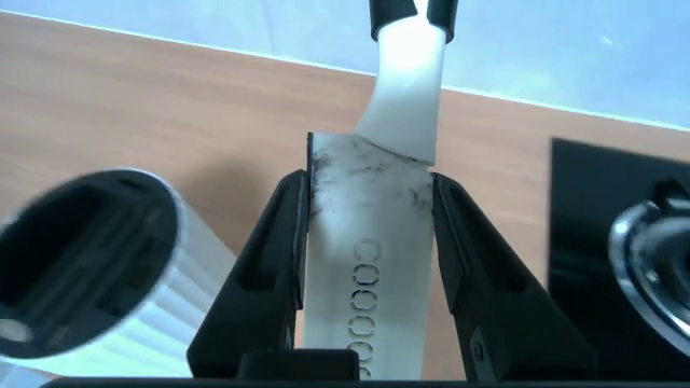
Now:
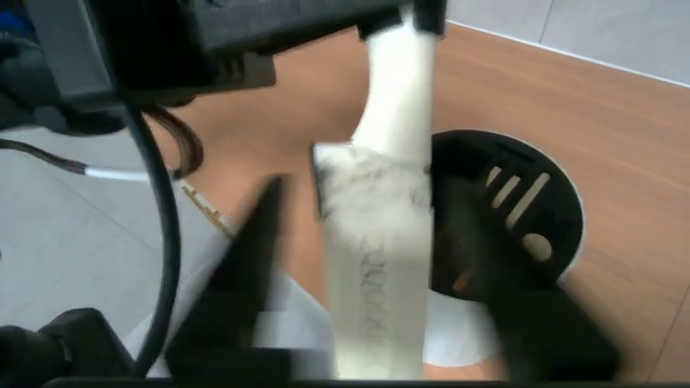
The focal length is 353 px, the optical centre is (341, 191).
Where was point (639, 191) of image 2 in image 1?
hidden
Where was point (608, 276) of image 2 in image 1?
hidden
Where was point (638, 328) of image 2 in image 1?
hidden
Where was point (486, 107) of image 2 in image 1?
[225, 129]
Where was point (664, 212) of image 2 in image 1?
hidden
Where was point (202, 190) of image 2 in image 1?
out of view
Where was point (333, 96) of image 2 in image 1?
[69, 146]
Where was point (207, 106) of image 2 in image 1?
out of view
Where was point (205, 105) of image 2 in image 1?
out of view
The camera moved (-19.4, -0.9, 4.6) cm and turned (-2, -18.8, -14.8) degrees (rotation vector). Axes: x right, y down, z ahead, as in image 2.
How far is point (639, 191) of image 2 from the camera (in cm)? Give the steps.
In image 1: hidden, so can't triangulate
Depth by eye: about 43.0 cm
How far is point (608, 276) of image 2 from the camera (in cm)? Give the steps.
In image 1: hidden, so can't triangulate
Depth by eye: about 37.9 cm
